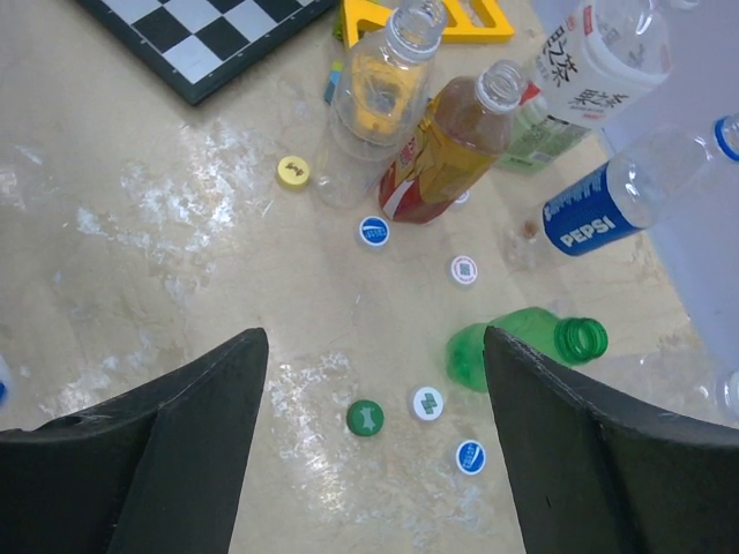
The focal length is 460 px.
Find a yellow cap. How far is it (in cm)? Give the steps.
Pixel: (293, 170)
Opposite edges: (277, 173), (308, 173)
Size in pixels = 308 - 277 = 31 px
Real size ≈ 2.8 cm
Depth = focal length · real size / size in pixels = 460 · 2.8 / 31 = 41.5 cm
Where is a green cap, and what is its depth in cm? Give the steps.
Pixel: (365, 418)
Opposite edges: (346, 417), (383, 417)
Size in pixels = 383 - 346 = 37 px
Real size ≈ 3.1 cm
Depth = focal length · real size / size in pixels = 460 · 3.1 / 37 = 38.5 cm
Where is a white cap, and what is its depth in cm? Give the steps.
Pixel: (427, 401)
Opposite edges: (427, 387), (427, 420)
Size in pixels = 420 - 387 = 33 px
Real size ≈ 2.8 cm
Depth = focal length · real size / size in pixels = 460 · 2.8 / 33 = 39.0 cm
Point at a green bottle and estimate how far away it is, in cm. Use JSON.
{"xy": [573, 341], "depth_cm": 29.3}
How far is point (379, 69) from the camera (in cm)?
27.0
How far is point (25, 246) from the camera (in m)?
0.336
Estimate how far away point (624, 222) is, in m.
0.349
